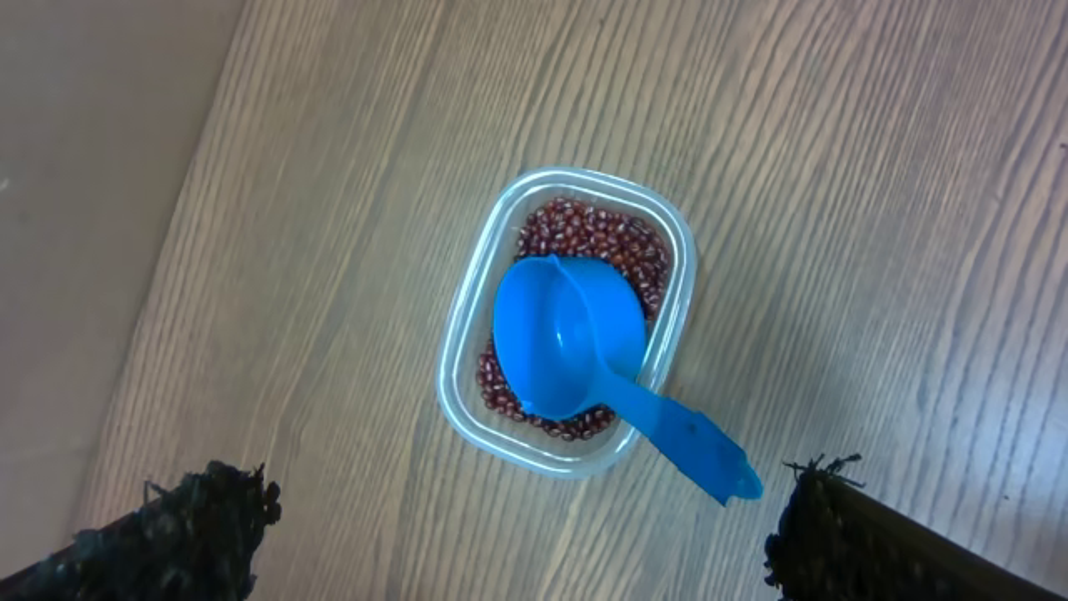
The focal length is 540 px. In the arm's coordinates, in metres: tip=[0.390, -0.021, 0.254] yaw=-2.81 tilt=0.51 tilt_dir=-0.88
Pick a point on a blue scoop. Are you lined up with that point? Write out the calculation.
Blue scoop: pixel (569, 324)
Going straight down, the gripper lands at: (596, 389)
Error right in the image ≈ -0.019 m
Error up in the image ≈ 0.030 m
Image right, in the arm's axes = (cos(yaw), sin(yaw)) = (cos(-2.81), sin(-2.81)) = (-0.946, -0.326)
Image up, in the arm's axes = (-sin(yaw), cos(yaw)) = (0.326, -0.946)
Move = error right × image right + error up × image up = -0.019 × (-0.946, -0.326) + 0.030 × (0.326, -0.946) = (0.028, -0.022) m
Target = tip + move = (0.390, -0.021) + (0.028, -0.022) = (0.418, -0.043) m
Distance to move = √(0.028² + (-0.022)²) = 0.036 m
Lined up (within 0.02 m)? 0.036 ≥ 0.02, so no
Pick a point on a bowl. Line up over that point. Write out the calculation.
Bowl: pixel (554, 458)
Going straight down, the gripper lands at: (596, 389)
Error right in the image ≈ -0.025 m
Error up in the image ≈ -0.042 m
Image right, in the arm's axes = (cos(yaw), sin(yaw)) = (cos(-2.81), sin(-2.81)) = (-0.946, -0.326)
Image up, in the arm's axes = (-sin(yaw), cos(yaw)) = (0.326, -0.946)
Move = error right × image right + error up × image up = -0.025 × (-0.946, -0.326) + (-0.042) × (0.326, -0.946) = (0.010, 0.048) m
Target = tip + move = (0.390, -0.021) + (0.010, 0.048) = (0.400, 0.027) m
Distance to move = √(0.010² + 0.048²) = 0.049 m
Lined up before the move (within 0.02 m)? 0.049 ≥ 0.02, so no
